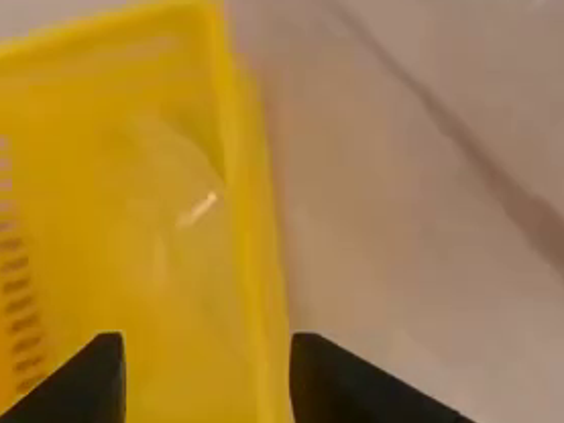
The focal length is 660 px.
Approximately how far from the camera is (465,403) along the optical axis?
0.193 meters

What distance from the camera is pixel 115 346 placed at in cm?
9.6

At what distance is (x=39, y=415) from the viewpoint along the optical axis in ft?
0.227

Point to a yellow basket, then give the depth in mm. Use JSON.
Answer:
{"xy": [80, 220], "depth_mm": 217}

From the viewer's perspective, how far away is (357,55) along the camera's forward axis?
190 mm

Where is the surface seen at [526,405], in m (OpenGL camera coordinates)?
(0.064, -0.052, -0.189)

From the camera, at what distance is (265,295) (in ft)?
0.588

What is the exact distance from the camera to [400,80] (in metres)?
0.187

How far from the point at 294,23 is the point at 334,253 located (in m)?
0.067

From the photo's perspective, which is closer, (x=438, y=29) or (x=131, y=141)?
(x=438, y=29)

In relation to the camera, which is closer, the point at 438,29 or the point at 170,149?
the point at 438,29

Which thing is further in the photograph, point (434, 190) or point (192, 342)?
point (192, 342)

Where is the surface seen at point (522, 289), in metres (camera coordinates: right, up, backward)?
(0.061, -0.021, -0.185)

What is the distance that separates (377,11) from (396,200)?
5.1 cm

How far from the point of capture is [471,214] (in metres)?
0.187

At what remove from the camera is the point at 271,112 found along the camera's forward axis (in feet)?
0.653

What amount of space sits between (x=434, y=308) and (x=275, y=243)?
0.155 feet

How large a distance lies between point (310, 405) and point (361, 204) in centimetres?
10.4
